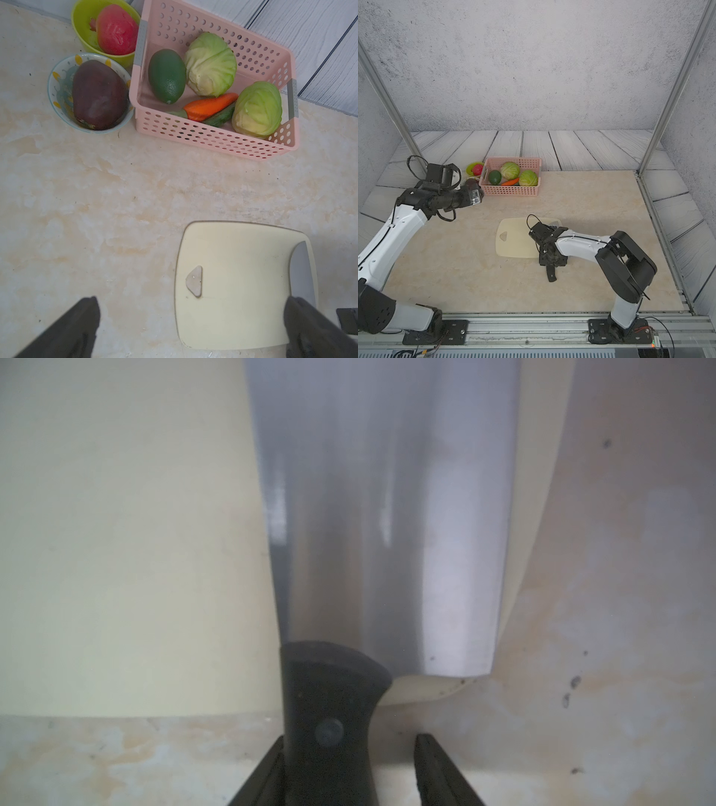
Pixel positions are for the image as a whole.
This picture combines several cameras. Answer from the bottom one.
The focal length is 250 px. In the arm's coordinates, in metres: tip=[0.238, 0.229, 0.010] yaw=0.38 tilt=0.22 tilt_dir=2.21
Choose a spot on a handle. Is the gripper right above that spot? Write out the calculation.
Handle: pixel (329, 726)
Spot straight below the gripper: (356, 731)
Gap right in the picture ≈ -0.007 m
Gap up in the picture ≈ 0.017 m
Picture right, in the arm's axes = (cos(yaw), sin(yaw)) = (cos(0.38), sin(0.38)) = (0.929, 0.371)
Picture up, in the arm's axes = (-sin(yaw), cos(yaw)) = (-0.371, 0.929)
Move = gap right · picture right + gap up · picture up = -0.007 · (0.929, 0.371) + 0.017 · (-0.371, 0.929) = (-0.013, 0.013) m
New position = tip + move = (0.238, 0.229) + (-0.013, 0.013) = (0.225, 0.242) m
Length of the move = √((-0.013)² + 0.013²) = 0.018 m
Lined up (within 0.02 m)? 0.018 < 0.02, so yes
